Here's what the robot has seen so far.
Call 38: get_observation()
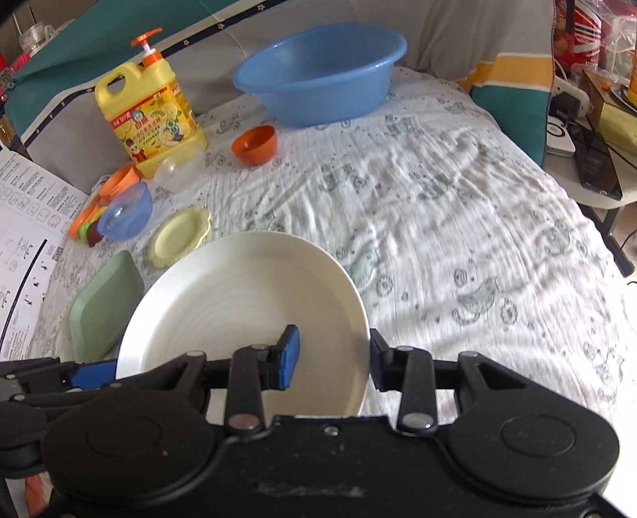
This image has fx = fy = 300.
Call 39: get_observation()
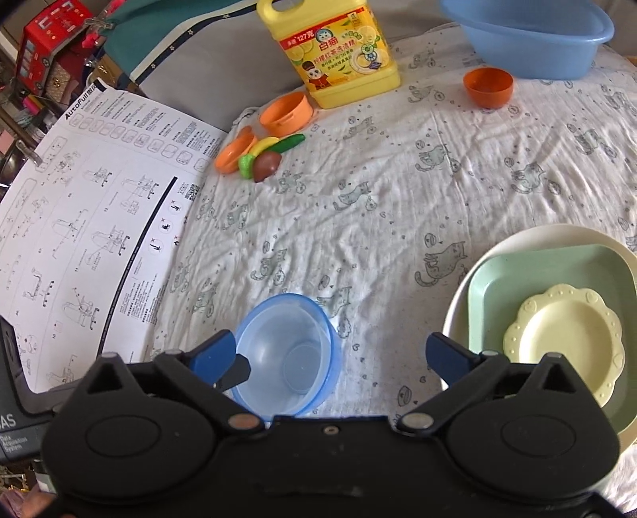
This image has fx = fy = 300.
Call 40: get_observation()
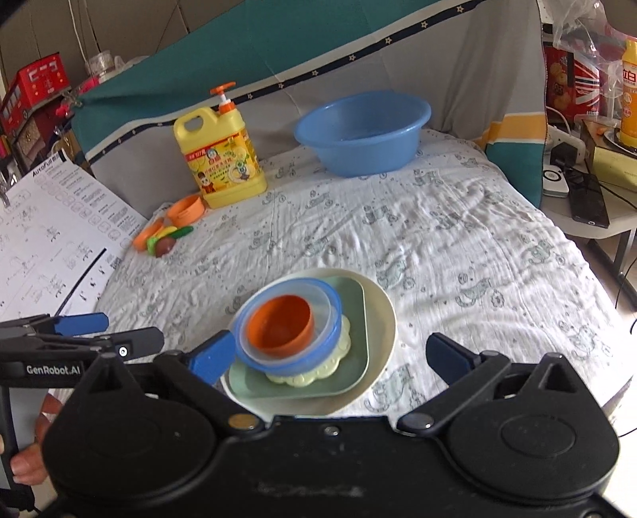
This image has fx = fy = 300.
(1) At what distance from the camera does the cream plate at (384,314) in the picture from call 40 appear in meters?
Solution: About 0.28 m.
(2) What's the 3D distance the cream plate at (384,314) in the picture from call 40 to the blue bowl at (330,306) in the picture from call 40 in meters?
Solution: I get 0.06 m.
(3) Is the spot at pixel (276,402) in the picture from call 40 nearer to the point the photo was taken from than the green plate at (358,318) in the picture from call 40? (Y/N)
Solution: Y
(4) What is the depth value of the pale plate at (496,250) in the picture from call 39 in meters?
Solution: 0.20 m, roughly.
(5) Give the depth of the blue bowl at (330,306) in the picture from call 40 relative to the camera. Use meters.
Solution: Roughly 0.26 m from the viewpoint.
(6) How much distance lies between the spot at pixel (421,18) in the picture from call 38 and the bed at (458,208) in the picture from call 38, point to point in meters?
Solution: Close to 0.42 m.
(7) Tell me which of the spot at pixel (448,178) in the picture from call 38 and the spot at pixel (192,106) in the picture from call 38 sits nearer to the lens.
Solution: It looks like the spot at pixel (448,178) in the picture from call 38 is nearer.
